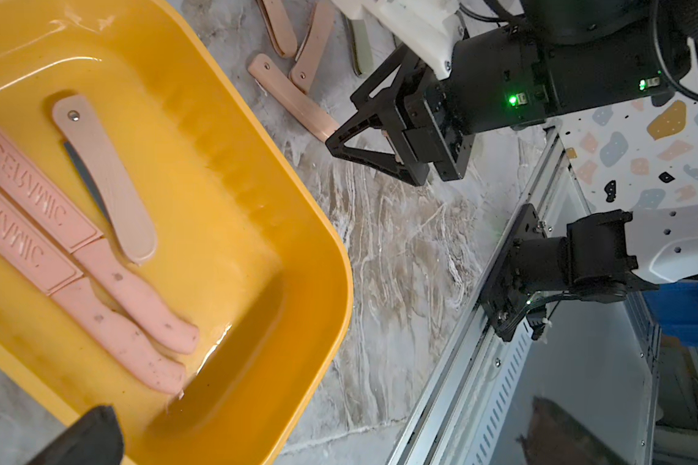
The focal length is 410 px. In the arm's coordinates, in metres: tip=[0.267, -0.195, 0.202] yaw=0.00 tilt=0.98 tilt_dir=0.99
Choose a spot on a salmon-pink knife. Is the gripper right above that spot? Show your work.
Salmon-pink knife: pixel (25, 184)
Where the gripper would land: (117, 365)
Offset right in the picture ≈ -0.057 m
Offset up in the picture ≈ 0.087 m
Picture right, in the arm's axes = (cos(yaw), sin(yaw)) = (cos(0.00), sin(0.00)) = (1.000, 0.000)
Picture up, in the arm's axes = (-sin(yaw), cos(yaw)) = (0.000, 1.000)
Move = offset right · picture right + offset up · picture up = -0.057 · (1.000, 0.000) + 0.087 · (0.000, 1.000) = (-0.057, 0.087) m
New position = tip + move = (0.267, -0.195) + (-0.057, 0.087) = (0.210, -0.108) m
Length of the move = √((-0.057)² + 0.087²) = 0.104 m
Lined up (within 0.02 m)? 0.104 ≥ 0.02, so no
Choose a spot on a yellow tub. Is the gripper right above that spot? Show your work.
Yellow tub: pixel (250, 265)
Where the gripper would land: (117, 365)
Offset right in the picture ≈ 0.083 m
Offset up in the picture ≈ 0.058 m
Picture right, in the arm's axes = (cos(yaw), sin(yaw)) = (cos(0.00), sin(0.00)) = (1.000, 0.000)
Picture up, in the arm's axes = (-sin(yaw), cos(yaw)) = (0.000, 1.000)
Move = offset right · picture right + offset up · picture up = 0.083 · (1.000, 0.000) + 0.058 · (0.000, 1.000) = (0.083, 0.058) m
New position = tip + move = (0.267, -0.195) + (0.083, 0.058) = (0.350, -0.137) m
Length of the move = √(0.083² + 0.058²) = 0.101 m
Lined up (within 0.02 m)? 0.101 ≥ 0.02, so no
